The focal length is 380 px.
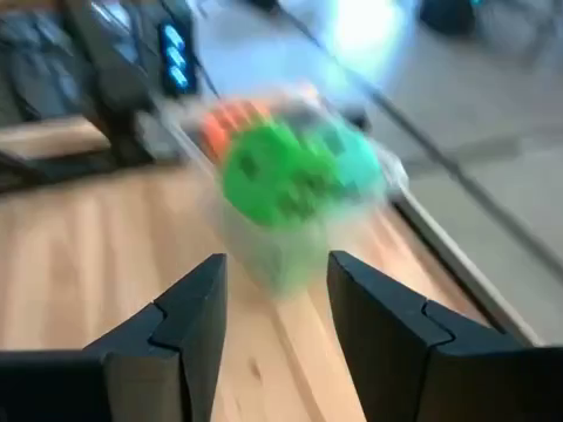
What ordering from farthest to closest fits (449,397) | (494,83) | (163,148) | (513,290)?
(494,83) > (513,290) > (163,148) > (449,397)

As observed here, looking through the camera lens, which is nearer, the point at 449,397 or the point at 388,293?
the point at 449,397

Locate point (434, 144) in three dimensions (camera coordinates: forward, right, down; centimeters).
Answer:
(216.3, 83.4, -36.4)

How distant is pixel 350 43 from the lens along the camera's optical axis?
9.947 ft

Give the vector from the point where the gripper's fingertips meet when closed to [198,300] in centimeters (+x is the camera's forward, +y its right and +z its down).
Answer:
(-3.6, -1.7, 0.0)

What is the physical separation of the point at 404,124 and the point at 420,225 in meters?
1.884

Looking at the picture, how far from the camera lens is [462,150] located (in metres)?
2.143

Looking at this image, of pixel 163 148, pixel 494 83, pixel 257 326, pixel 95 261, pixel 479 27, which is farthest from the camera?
pixel 479 27

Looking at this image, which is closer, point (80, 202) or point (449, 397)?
point (449, 397)

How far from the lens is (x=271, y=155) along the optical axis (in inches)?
12.23

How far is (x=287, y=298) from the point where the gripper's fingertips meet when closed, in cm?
37.2

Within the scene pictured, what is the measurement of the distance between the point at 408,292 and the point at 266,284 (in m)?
0.405

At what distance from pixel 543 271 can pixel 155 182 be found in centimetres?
164.3

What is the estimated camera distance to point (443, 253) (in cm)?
52.1

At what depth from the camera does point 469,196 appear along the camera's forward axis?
6.211ft

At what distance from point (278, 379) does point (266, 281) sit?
116 mm

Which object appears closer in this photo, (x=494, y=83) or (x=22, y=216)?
(x=22, y=216)

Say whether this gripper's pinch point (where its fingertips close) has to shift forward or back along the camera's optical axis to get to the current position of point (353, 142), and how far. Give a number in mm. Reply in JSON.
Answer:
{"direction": "forward", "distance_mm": 285}

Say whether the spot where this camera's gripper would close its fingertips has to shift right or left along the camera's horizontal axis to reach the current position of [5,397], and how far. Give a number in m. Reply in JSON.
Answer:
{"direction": "left", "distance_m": 0.026}

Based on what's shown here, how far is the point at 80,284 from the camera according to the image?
45.9 centimetres

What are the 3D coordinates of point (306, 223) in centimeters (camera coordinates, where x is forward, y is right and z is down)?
(35.7, 2.2, 1.1)

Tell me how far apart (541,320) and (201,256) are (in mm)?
1455

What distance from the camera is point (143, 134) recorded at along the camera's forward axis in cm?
62.1

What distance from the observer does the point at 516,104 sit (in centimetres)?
251.4

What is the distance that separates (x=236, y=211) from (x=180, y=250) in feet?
0.631

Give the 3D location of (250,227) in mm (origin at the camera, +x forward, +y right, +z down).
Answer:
(350, -29, 16)

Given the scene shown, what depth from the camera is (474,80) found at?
2705 mm
